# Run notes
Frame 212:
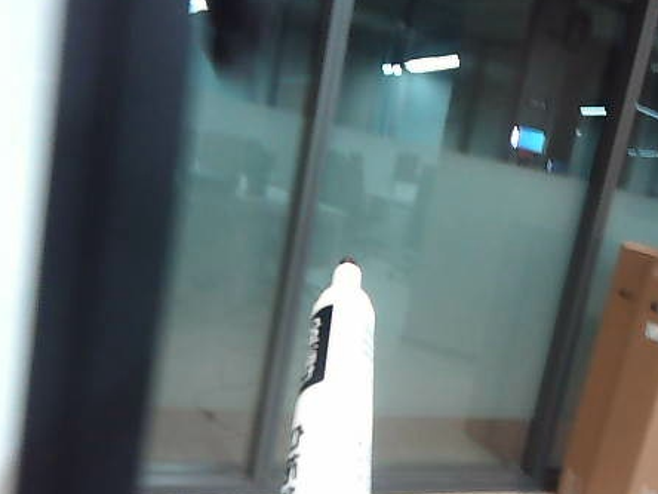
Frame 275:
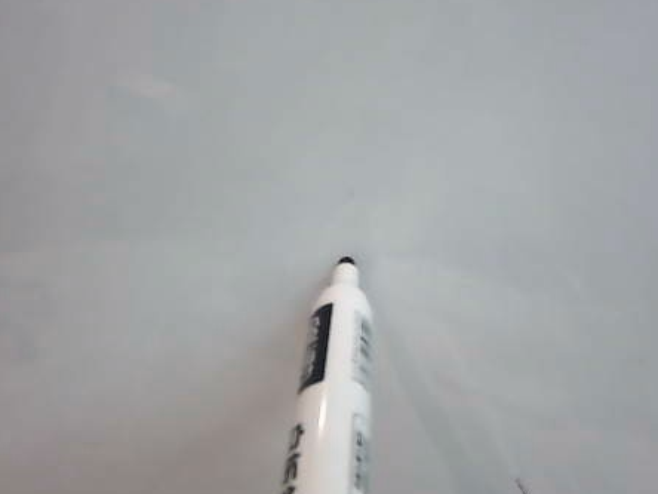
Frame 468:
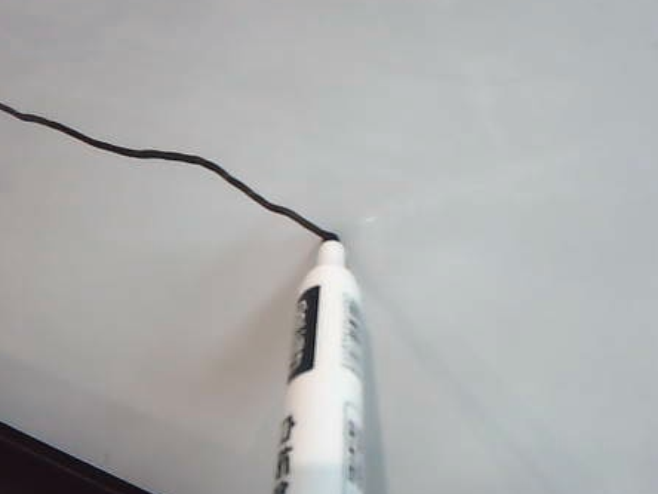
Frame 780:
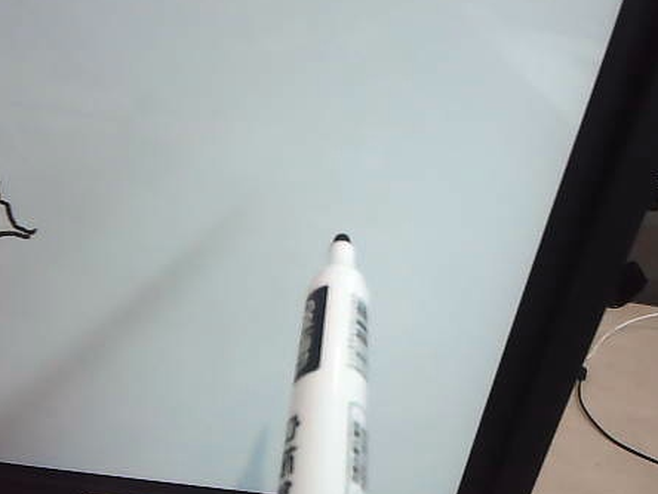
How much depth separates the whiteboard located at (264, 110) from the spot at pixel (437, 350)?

roughly 5 centimeters

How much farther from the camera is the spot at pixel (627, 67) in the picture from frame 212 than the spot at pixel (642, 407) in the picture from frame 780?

53 centimeters

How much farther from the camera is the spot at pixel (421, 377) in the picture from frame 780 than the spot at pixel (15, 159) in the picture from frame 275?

9 centimeters

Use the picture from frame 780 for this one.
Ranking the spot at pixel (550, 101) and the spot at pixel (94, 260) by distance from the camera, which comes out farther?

the spot at pixel (94, 260)

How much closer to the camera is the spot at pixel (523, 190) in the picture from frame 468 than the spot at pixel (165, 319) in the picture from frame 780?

19 centimeters

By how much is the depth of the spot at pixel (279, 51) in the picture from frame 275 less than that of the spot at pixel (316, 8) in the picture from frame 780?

8 centimeters

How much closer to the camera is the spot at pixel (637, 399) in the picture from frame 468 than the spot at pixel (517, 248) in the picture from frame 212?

213 centimeters

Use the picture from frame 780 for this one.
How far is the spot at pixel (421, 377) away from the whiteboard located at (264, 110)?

roughly 16 centimeters

